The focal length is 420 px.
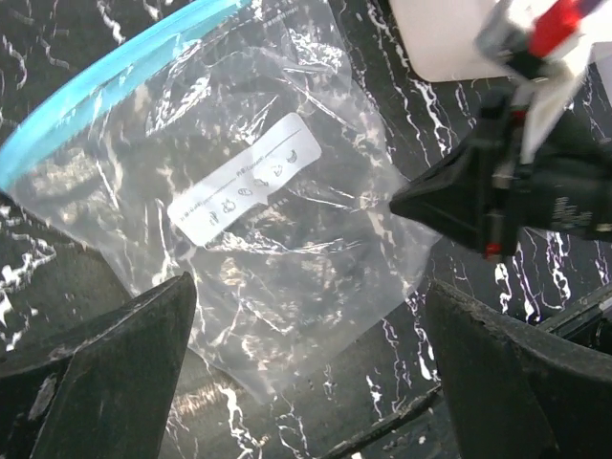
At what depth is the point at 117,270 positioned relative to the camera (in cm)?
31.6

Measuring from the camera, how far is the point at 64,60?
328 mm

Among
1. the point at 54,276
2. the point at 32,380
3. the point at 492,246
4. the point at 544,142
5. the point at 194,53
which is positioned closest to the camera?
the point at 32,380

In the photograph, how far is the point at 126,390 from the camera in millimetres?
98

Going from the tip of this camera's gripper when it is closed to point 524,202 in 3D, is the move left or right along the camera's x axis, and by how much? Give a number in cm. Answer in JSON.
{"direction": "right", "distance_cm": 12.3}

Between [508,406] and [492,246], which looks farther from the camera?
[492,246]

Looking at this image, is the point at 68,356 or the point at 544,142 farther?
the point at 544,142

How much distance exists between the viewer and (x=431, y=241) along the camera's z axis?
451mm

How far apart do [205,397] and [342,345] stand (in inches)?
5.12

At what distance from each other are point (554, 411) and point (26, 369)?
0.087m

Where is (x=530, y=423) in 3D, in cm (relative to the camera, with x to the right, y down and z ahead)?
(4.1, 3.5, 7.4)

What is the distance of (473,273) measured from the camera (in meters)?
0.469

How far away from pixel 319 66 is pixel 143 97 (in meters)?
0.181

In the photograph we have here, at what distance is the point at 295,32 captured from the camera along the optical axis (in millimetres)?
427

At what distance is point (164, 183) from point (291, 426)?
0.231 metres

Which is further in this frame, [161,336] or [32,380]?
[161,336]

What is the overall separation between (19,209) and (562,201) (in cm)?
35.5

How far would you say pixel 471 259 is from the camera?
472mm

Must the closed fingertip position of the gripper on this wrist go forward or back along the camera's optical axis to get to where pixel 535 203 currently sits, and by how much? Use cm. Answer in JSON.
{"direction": "forward", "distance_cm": 8.4}

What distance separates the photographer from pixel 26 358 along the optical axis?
7.8 cm

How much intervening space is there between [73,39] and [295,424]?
0.366m

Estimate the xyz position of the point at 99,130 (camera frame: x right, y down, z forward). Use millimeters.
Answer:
(-163, -78, 329)

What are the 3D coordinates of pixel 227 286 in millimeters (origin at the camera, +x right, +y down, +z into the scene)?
(-66, 48, 349)

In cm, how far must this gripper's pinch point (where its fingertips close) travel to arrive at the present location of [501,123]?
15.6

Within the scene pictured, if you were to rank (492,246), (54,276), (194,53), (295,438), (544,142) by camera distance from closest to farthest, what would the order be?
(544,142) → (492,246) → (54,276) → (295,438) → (194,53)

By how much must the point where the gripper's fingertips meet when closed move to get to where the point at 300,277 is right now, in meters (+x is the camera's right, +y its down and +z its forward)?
(-0.005, 0.024, 0.229)

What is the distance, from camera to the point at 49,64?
1.057 feet
